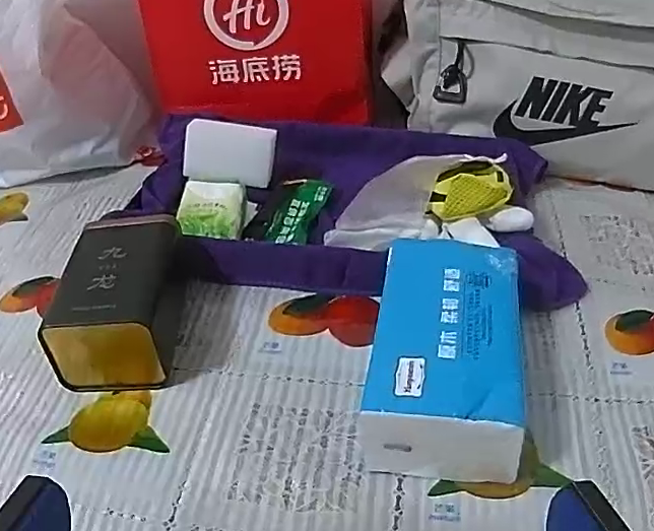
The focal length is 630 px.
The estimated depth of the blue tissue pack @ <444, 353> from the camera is 33.9 cm.
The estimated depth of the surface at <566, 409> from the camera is 37.5 cm.
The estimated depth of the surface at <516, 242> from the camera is 45.4 cm.
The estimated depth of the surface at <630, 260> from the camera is 49.6 cm.
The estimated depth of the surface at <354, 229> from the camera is 48.7 cm.
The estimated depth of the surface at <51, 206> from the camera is 61.4 cm.
